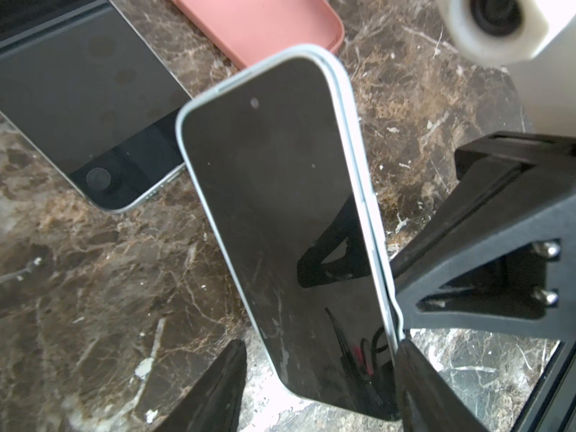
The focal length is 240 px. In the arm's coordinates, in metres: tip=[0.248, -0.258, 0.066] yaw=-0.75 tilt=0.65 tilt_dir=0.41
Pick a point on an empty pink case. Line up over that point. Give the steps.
Empty pink case: pixel (272, 26)
Where the gripper would land: (289, 316)
Gap right in the image ≈ -0.016 m
Gap up in the image ≈ 0.174 m
Image right, in the arm's axes = (cos(yaw), sin(yaw)) = (cos(-0.75), sin(-0.75)) = (0.732, -0.682)
Image up, in the arm's axes = (-sin(yaw), cos(yaw)) = (0.682, 0.732)
Move = gap right × image right + gap up × image up = -0.016 × (0.732, -0.682) + 0.174 × (0.682, 0.732) = (0.107, 0.138) m
Goal = tip + move = (0.248, -0.258) + (0.107, 0.138) = (0.355, -0.120) m
Distance to move = √(0.107² + 0.138²) = 0.175 m
Lined up to begin with (within 0.02 m)? 0.175 ≥ 0.02, so no
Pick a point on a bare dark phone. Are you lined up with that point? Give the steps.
Bare dark phone: pixel (78, 100)
Where the gripper would land: (289, 316)
Gap right in the image ≈ -0.109 m
Gap up in the image ≈ 0.106 m
Image right, in the arm's axes = (cos(yaw), sin(yaw)) = (cos(-0.75), sin(-0.75)) = (0.732, -0.682)
Image up, in the arm's axes = (-sin(yaw), cos(yaw)) = (0.682, 0.732)
Move = gap right × image right + gap up × image up = -0.109 × (0.732, -0.682) + 0.106 × (0.682, 0.732) = (-0.007, 0.152) m
Goal = tip + move = (0.248, -0.258) + (-0.007, 0.152) = (0.241, -0.106) m
Distance to move = √((-0.007)² + 0.152²) = 0.152 m
Lined up (within 0.02 m)? 0.152 ≥ 0.02, so no
